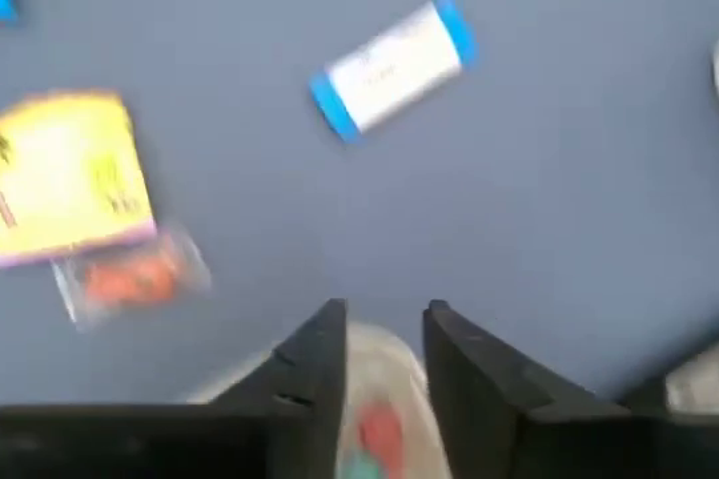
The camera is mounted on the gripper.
Input: Would the gripper have to move left or right to meet the yellow packet at pixel (x=51, y=151)?
Output: left
Input: how far is the yellow packet at pixel (x=51, y=151) in front of gripper along the direction its pointing
A rough figure will do. Write numbers in words.
Output: twelve centimetres
